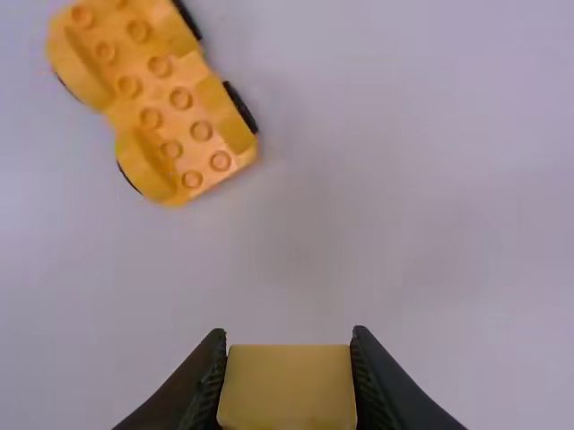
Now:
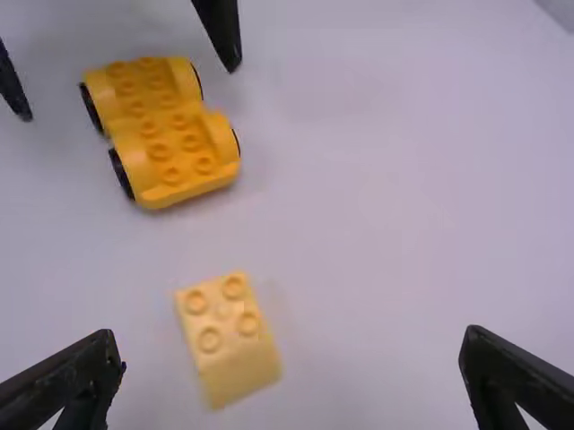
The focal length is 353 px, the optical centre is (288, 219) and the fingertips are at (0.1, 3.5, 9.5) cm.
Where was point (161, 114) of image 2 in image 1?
[157, 89]
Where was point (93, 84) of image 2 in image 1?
[63, 69]
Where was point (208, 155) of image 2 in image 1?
[221, 146]
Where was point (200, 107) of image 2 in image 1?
[200, 65]
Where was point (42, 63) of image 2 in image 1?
out of view
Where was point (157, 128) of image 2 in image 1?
[157, 117]
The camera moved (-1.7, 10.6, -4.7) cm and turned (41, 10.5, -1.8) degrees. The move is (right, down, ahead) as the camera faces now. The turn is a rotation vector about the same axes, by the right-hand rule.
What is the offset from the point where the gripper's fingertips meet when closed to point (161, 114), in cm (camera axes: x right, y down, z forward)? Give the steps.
Match in image 1: (157, 89)
Lens distortion: small
With the camera's turn undone = (157, 89) rotated by (-41, -10.5, 1.8) degrees = (76, 348)
Disparity in y = 348 - 114 = 234 px
Pixels from centre = 348 - 219 = 129 px
Depth = (focal length * move down - pixels from centre * move ahead) / disparity = (353 * 10.6 - 129 * (-4.7)) / 234 = (3741.8 - (-606.3)) / 234 = 4348.1 / 234 = 18.6 cm
Right of the camera = (x - centre x) * depth / focal length = (161 - 288) * 18.6 / 353 = -6.7 cm
Down from the camera = (y - centre y) * depth / focal length = (114 - 219) * 18.6 / 353 = -5.5 cm
Offset = (right, down, depth) - fingertips = (-6.7, -5.5, 18.6) - (0.1, 3.5, 9.5) = (-6.8, -9.0, 9.1) cm
Would closing now pinch that exact spot? no
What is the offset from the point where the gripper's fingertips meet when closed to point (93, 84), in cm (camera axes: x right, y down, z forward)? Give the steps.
Match in image 1: (63, 69)
Lens distortion: small
With the camera's turn undone = (63, 69) rotated by (-41, -10.5, 1.8) degrees = (-27, 323)
Disparity in y = 323 - 84 = 239 px
Pixels from centre = 323 - 219 = 104 px
Depth = (focal length * move down - pixels from centre * move ahead) / disparity = (353 * 10.6 - 104 * (-4.7)) / 239 = (3741.8 - (-488.8)) / 239 = 4230.6 / 239 = 17.7 cm
Right of the camera = (x - centre x) * depth / focal length = (93 - 288) * 17.7 / 353 = -9.8 cm
Down from the camera = (y - centre y) * depth / focal length = (84 - 219) * 17.7 / 353 = -6.8 cm
Offset = (right, down, depth) - fingertips = (-9.8, -6.8, 17.7) - (0.1, 3.5, 9.5) = (-9.9, -10.3, 8.2) cm
Would closing now pinch that exact spot? no
